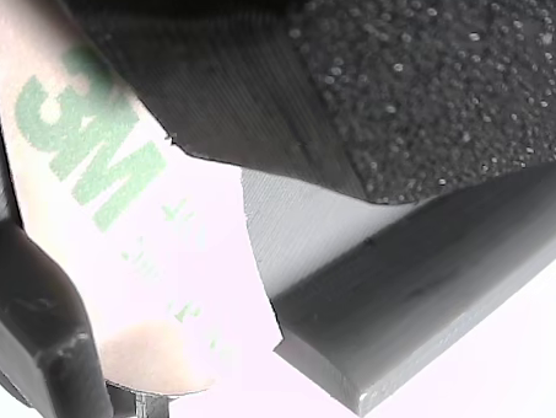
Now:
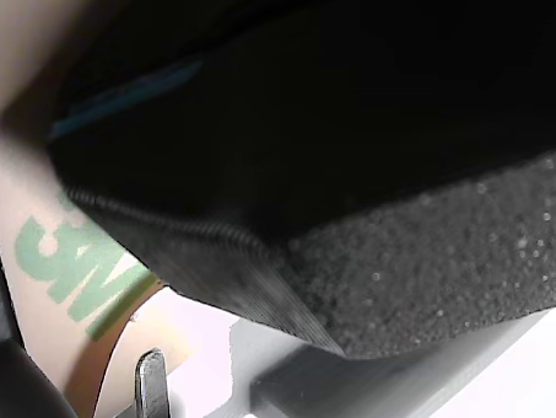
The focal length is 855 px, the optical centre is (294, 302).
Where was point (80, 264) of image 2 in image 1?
[84, 137]
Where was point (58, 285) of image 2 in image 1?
[60, 159]
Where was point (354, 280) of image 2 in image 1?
[374, 72]
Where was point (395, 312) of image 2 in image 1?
[419, 131]
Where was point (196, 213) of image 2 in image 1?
[207, 5]
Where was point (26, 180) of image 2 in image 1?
[29, 33]
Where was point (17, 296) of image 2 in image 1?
[15, 165]
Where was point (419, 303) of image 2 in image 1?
[443, 118]
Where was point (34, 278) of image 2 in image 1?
[35, 147]
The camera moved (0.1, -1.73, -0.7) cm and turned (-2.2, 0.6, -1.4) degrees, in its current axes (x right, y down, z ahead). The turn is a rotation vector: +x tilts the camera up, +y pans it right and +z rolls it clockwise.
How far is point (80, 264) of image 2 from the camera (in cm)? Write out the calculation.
In image 1: (84, 137)
Lens distortion: too large to triangulate
Depth ≈ 9.3 cm
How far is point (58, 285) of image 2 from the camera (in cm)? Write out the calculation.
In image 1: (60, 159)
Lens distortion: too large to triangulate
Depth ≈ 9.2 cm
